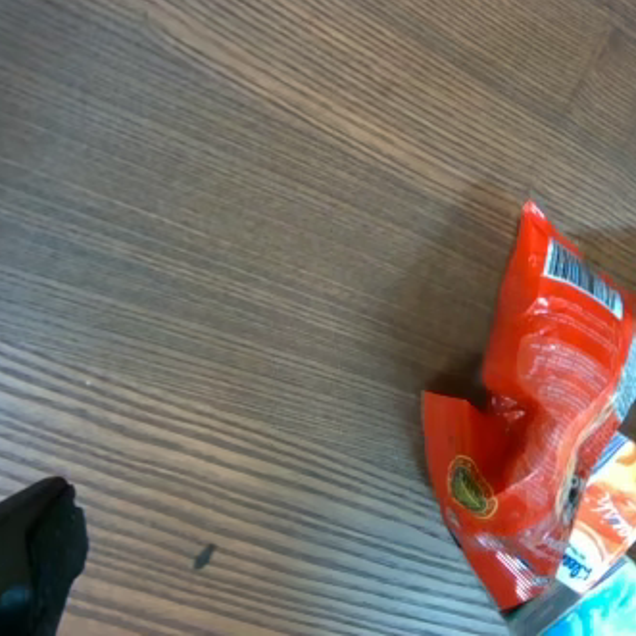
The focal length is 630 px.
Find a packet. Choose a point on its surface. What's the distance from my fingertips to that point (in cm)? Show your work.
Where the fingertips would meet: at (389, 512), depth ≈ 9.5 cm
Packet: at (575, 341), depth ≈ 24.2 cm
Forward = object depth - fingertip depth = 24.2 - 9.5 = 14.7 cm
Right of the fingertips ≈ 7.1 cm
Down from the fingertips ≈ -1.5 cm
Straight-line distance = √(forward² + right² + down²) = √(14.7² + 7.1² + (-1.5)²) = 16.4 cm
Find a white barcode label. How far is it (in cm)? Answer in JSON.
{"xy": [567, 269], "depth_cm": 25.0}
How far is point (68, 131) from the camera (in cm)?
21.6
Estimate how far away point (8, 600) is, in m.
0.081
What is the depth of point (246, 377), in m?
0.257
